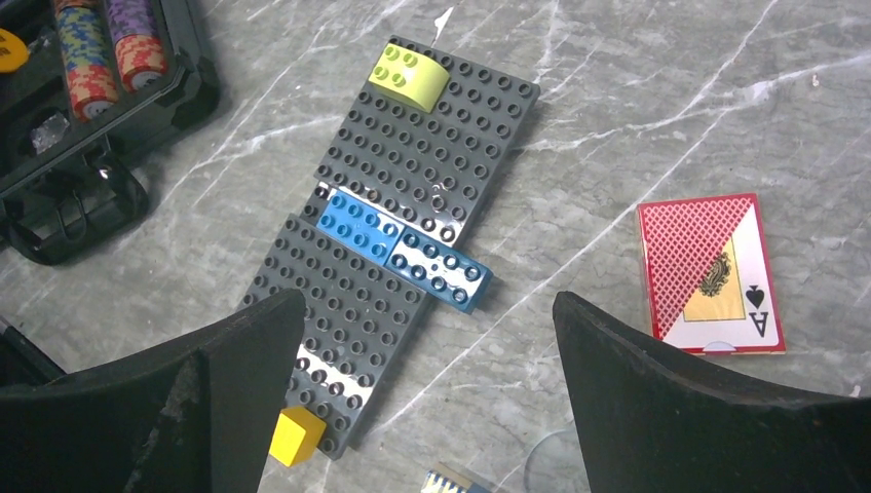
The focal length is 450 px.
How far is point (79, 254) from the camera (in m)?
0.421
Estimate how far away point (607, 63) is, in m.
0.316
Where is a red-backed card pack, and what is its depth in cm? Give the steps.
Position in the image: (715, 317)
Opposite edges: (701, 198), (720, 353)
Size in the image = √((720 − 701)² + (353 − 198)²) = 156 px
Actual size ≈ 8.9 cm
Depth = focal length × actual size / size in the image = 450 × 8.9 / 156 = 25.7 cm
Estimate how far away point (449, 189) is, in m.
0.306
